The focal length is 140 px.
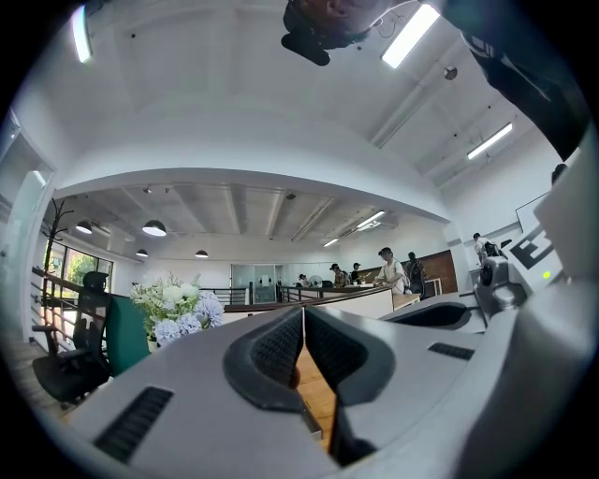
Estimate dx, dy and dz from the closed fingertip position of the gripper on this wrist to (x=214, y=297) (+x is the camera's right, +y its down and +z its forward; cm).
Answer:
(-18.9, 7.9, 15.7)

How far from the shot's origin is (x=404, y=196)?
1986 millimetres

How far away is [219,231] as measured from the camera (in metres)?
5.528

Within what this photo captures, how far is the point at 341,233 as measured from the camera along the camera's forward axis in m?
5.441

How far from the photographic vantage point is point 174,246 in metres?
4.816

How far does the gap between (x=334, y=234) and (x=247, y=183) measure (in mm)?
4823

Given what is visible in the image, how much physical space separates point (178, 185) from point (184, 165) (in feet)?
9.169

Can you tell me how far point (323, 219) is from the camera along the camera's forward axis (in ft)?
16.853

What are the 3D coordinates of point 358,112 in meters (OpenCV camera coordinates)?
(1.000, -2.068, 1.796)

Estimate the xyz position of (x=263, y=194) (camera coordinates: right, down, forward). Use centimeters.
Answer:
(-99.8, -122.4, 387.5)

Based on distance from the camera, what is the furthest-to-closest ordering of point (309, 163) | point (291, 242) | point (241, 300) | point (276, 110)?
point (291, 242) > point (241, 300) > point (276, 110) > point (309, 163)

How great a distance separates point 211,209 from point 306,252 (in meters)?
4.014

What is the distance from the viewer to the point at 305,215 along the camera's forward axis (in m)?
5.075

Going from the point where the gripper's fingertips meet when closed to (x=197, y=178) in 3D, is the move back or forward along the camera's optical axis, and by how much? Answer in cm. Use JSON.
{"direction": "forward", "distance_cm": 106.9}

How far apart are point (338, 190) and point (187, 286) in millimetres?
1647

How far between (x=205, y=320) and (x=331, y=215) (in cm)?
495.4

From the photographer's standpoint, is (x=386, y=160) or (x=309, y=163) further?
(x=386, y=160)

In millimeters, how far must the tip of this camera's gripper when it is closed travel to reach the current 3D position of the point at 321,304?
949

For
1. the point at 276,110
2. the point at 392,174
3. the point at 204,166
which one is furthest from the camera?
the point at 392,174

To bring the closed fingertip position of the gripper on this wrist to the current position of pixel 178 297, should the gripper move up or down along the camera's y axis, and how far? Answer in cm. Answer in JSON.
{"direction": "down", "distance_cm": 5.5}

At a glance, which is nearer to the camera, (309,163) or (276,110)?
(309,163)

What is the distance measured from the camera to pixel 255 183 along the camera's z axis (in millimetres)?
1391

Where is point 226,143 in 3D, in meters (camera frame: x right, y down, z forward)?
(-0.765, -0.989, 1.243)

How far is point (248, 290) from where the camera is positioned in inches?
206.92

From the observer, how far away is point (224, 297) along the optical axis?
196.29 inches

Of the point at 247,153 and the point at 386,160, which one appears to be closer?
the point at 247,153

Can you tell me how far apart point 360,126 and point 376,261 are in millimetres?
4185
